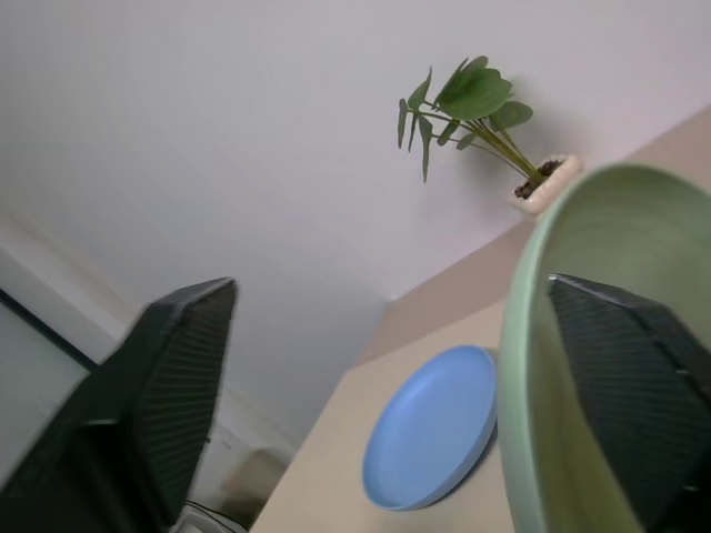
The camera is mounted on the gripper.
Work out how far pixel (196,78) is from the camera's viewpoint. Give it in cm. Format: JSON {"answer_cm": 81.6}
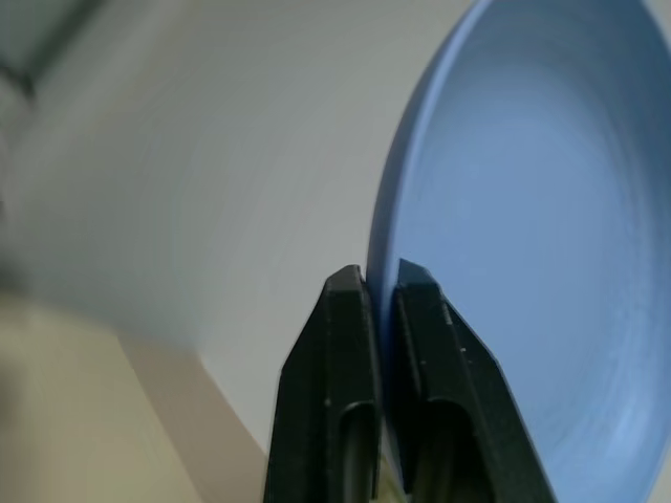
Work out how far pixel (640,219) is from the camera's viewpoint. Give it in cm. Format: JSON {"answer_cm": 18.0}
